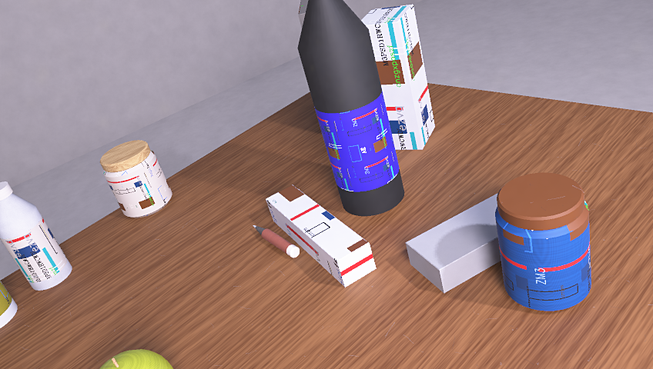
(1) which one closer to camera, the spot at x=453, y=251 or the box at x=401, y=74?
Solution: spot at x=453, y=251
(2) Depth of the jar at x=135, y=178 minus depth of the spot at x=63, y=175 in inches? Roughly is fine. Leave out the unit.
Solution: -74
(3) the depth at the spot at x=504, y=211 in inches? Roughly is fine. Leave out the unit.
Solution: 22
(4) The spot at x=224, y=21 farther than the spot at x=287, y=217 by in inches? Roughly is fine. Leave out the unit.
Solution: 92
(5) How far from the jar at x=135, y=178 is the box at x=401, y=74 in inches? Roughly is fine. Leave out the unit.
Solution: 17
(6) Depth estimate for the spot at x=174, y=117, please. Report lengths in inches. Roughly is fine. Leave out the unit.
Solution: 121
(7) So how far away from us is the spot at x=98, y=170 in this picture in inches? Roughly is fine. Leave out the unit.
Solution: 108
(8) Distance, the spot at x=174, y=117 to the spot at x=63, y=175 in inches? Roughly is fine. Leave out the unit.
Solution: 24
